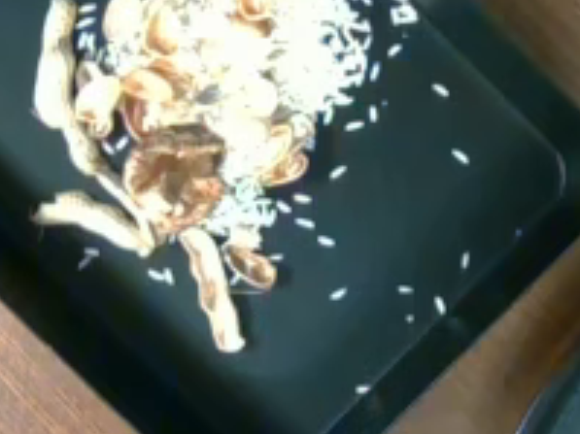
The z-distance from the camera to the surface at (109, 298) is 37.5 cm.
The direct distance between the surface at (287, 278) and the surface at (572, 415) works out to 12.2 cm.
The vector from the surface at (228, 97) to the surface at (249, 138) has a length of 1.7 cm.
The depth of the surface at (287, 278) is 36.7 cm.
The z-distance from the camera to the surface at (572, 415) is 35.3 cm.
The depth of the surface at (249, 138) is 36.5 cm.
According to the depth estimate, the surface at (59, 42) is 37.2 cm from the camera.
